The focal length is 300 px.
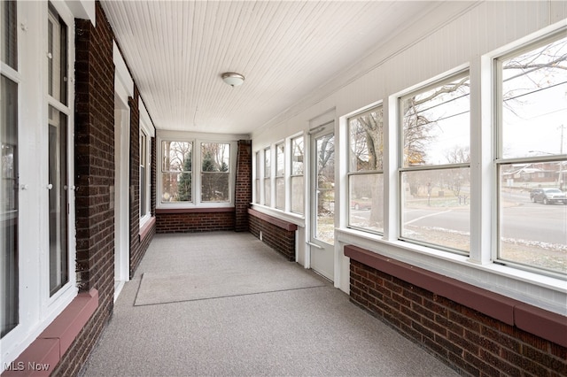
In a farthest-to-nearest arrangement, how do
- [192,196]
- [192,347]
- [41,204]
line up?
[192,196] → [192,347] → [41,204]

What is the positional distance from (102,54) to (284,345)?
115 inches

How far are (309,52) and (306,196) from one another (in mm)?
2291

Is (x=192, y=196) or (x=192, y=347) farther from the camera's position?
(x=192, y=196)

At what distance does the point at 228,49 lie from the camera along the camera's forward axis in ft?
10.5

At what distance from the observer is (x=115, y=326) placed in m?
2.80

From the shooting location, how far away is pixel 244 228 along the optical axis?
8.53 meters

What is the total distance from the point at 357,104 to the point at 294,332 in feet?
8.19

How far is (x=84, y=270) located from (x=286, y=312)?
191 cm

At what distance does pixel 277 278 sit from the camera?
4.32m

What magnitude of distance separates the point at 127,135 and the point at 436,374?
4334mm

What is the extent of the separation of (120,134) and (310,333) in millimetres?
3468

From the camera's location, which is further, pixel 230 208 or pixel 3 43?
pixel 230 208

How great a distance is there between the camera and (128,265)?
13.6 ft

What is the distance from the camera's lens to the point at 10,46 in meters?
1.39

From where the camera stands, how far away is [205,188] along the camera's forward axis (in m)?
8.59

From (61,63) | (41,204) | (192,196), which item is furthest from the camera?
(192,196)

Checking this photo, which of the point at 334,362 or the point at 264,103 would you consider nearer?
the point at 334,362

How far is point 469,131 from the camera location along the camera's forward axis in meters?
2.19

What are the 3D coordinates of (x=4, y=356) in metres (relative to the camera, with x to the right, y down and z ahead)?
(-1.23, 0.74, 1.32)

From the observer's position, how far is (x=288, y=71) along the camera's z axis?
3.79 meters

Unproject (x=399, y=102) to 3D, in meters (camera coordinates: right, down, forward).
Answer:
(1.14, -0.85, 2.94)

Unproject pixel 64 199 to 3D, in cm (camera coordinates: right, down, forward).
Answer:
(-149, 8, 203)
